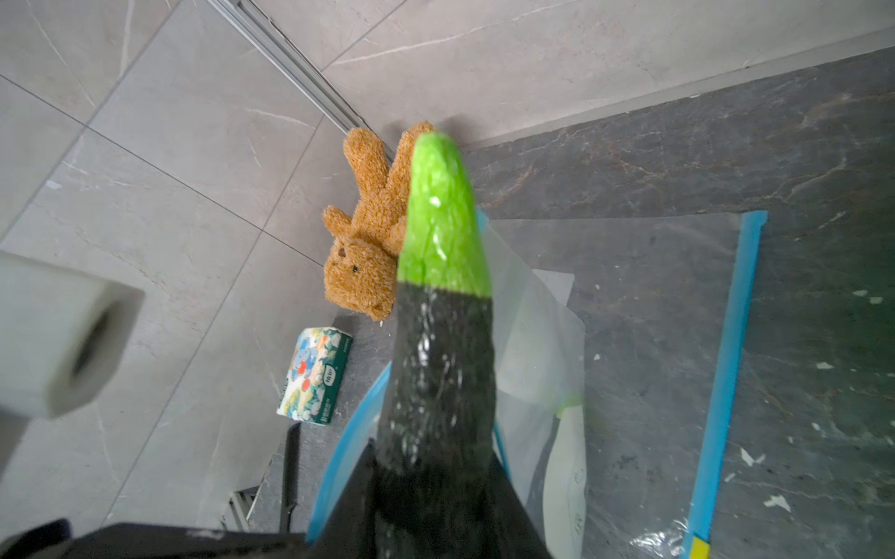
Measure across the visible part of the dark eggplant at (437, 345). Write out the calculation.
Real size ≈ 2.3 cm
Endpoints: (394, 345), (493, 347)
Apparent size = √((493 - 394)² + (347 - 345)²) = 99 px
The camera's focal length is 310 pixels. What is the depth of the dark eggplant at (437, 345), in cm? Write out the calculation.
Depth = focal length · real size / apparent size = 310 · 2.3 / 99 = 7.2 cm
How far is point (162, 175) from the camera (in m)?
0.487
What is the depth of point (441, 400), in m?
0.067
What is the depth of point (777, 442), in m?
0.208
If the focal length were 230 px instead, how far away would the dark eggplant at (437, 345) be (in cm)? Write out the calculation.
Depth = focal length · real size / apparent size = 230 · 2.3 / 99 = 5.3 cm
